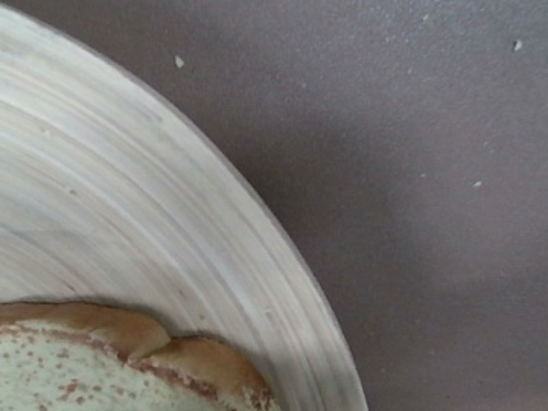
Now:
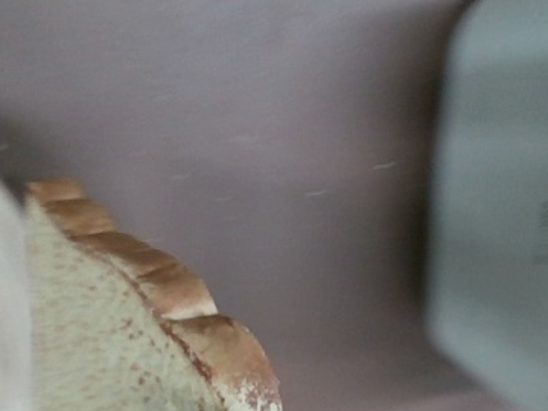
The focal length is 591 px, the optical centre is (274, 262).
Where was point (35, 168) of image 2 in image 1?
[242, 99]
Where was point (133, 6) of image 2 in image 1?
out of view
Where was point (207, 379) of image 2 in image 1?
moved
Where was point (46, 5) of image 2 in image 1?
out of view
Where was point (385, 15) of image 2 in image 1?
out of view
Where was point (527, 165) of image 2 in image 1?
out of view
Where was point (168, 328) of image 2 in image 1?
moved
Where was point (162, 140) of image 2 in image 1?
out of view
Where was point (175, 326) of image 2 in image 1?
moved
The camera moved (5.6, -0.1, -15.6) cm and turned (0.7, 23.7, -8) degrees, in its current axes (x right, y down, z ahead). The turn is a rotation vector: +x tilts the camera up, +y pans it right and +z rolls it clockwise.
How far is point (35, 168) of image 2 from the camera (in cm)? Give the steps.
Match in image 1: (242, 99)
Lens distortion: small
Corrected for the turn = (242, 99) rotated by (-0.7, -23.7, 8) degrees = (4, 68)
Disparity in y = 68 - 168 = -100 px
Pixels from centre = 68 - 262 = -194 px
Depth = (focal length * move down - pixels from centre * move ahead) / disparity = (591 * (-0.1) - (-194) * (-15.6)) / (-100) = (-59.1 - 3026.4) / (-100) = -3085.5 / (-100) = 30.9 cm
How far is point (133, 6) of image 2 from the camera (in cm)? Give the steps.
Match in image 1: out of view, so can't triangulate
Estimated depth ≈ 30.5 cm
